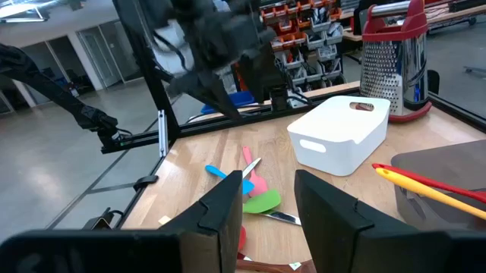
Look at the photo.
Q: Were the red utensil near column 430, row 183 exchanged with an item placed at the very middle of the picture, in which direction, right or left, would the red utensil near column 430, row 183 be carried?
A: left
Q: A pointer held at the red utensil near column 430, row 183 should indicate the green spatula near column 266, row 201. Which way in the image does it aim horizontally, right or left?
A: left
